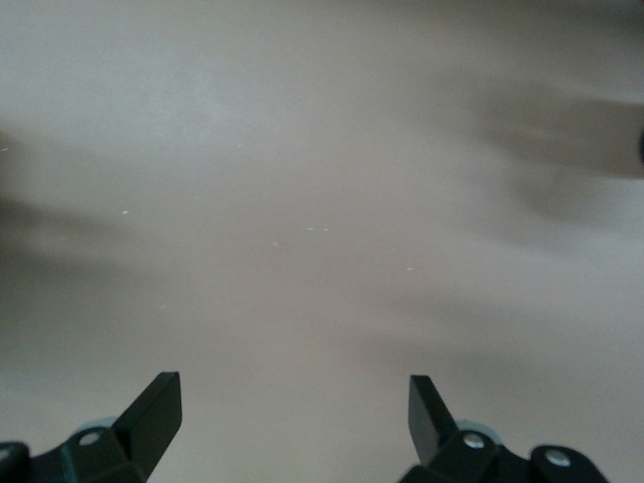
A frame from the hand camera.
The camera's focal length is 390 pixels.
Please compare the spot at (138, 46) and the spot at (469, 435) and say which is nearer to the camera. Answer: spot at (469, 435)
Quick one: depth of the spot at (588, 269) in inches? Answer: 21.5
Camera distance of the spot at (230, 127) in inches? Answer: 21.2
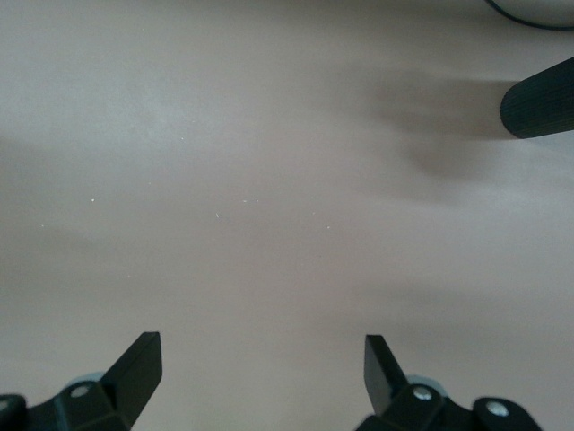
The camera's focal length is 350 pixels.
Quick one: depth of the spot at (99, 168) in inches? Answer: 23.8
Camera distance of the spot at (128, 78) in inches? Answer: 23.2
